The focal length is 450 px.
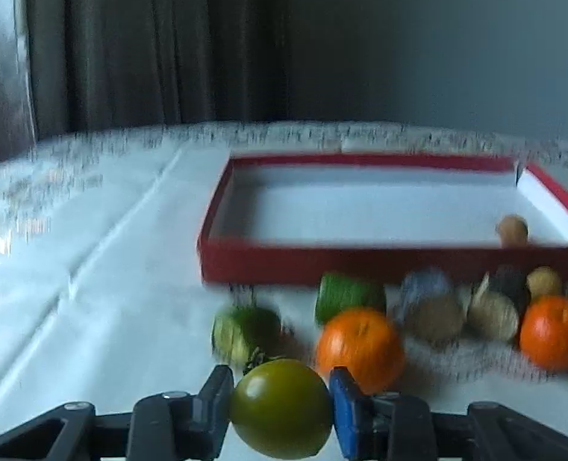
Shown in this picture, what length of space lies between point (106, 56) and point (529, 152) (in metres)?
0.741

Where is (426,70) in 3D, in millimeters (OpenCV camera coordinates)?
(396, -457, 1166)

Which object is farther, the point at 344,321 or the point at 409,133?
the point at 409,133

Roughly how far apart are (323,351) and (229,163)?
260 millimetres

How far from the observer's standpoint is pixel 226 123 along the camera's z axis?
1262mm

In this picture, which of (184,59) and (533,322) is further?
(184,59)

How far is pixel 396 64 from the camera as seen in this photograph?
3.923 feet

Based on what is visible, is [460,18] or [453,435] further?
[460,18]

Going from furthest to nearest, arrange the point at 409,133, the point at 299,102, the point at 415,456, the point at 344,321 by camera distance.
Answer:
1. the point at 299,102
2. the point at 409,133
3. the point at 344,321
4. the point at 415,456

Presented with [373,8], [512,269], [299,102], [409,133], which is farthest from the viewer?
[299,102]

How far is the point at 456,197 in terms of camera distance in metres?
0.426

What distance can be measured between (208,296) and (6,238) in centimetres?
23.0

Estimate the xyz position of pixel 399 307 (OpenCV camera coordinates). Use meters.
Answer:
(0.067, 0.044, 0.252)

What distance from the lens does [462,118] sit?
3.863 feet

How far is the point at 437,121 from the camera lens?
121.6cm

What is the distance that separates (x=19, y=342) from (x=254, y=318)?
155 millimetres

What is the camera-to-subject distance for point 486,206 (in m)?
0.410

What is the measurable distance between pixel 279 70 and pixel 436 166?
39.75 inches

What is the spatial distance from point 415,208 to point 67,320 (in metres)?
0.307

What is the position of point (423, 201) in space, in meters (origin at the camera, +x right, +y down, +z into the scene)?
(0.134, -0.029, 0.417)

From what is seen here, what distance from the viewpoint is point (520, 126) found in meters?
1.116

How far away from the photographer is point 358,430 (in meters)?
0.092

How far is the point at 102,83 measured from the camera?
0.750 meters
